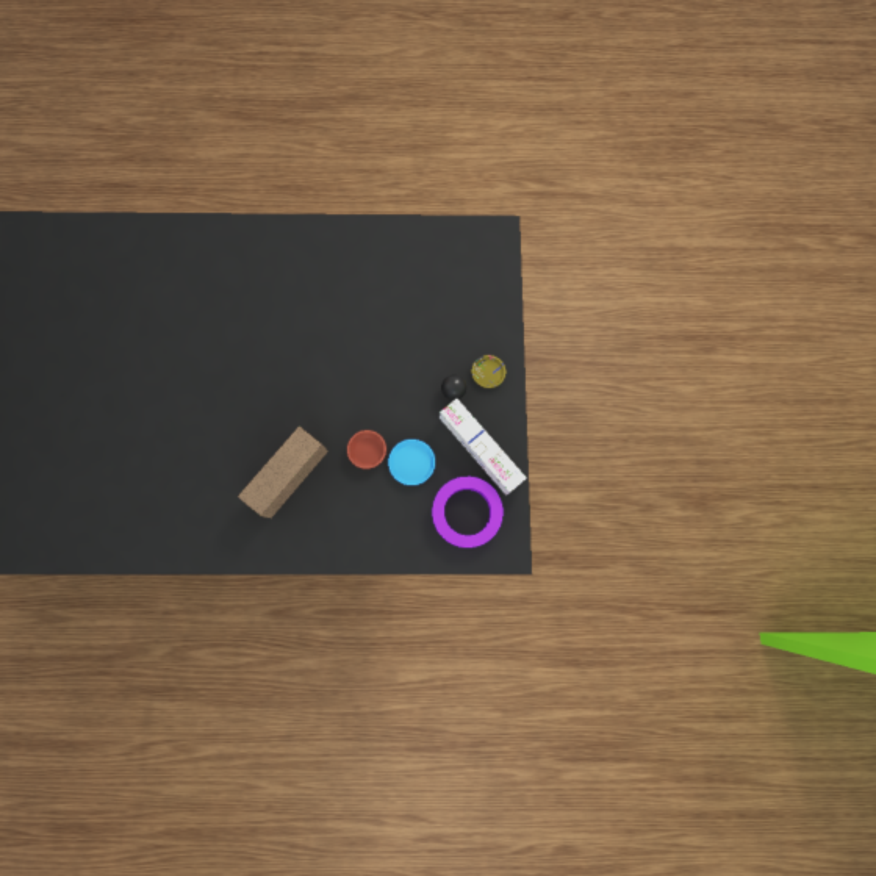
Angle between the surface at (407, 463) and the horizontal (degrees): 0°
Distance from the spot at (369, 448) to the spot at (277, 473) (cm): 15 centimetres
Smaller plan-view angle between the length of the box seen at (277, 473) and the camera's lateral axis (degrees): 52°
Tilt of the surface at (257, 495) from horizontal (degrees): 0°
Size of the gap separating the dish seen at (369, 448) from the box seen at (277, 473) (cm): 3 centimetres
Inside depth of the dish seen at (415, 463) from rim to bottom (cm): 1 centimetre
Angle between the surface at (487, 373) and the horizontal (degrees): 1°
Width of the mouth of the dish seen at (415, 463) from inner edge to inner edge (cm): 7 centimetres
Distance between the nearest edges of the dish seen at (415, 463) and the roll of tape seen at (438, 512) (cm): 3 centimetres
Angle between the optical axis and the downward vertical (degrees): 12°
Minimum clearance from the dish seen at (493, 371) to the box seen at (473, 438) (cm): 5 centimetres
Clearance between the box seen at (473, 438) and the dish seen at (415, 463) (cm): 5 centimetres
